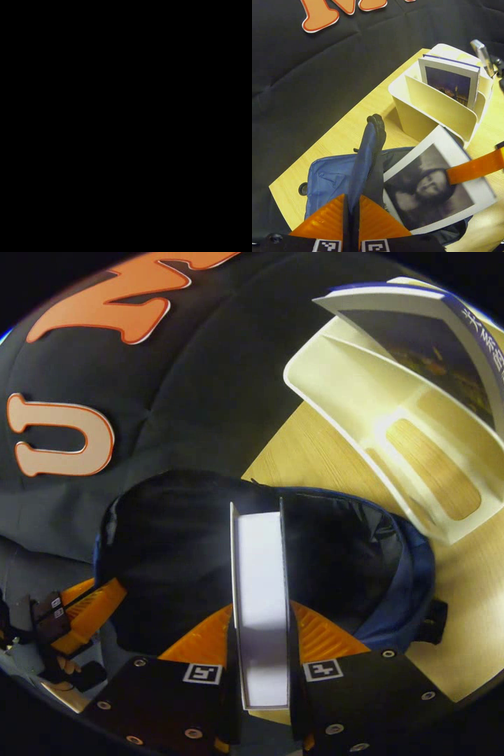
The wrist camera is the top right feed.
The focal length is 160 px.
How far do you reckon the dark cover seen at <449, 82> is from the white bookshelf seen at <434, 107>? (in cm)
10.4 cm
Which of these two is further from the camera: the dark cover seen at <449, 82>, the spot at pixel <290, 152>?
the spot at pixel <290, 152>
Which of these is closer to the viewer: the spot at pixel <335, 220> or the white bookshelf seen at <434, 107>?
the spot at pixel <335, 220>
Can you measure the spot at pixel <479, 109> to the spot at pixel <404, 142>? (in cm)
27.7 cm
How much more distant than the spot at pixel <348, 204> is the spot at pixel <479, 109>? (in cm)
30.4 cm
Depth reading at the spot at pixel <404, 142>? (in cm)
51.9 cm
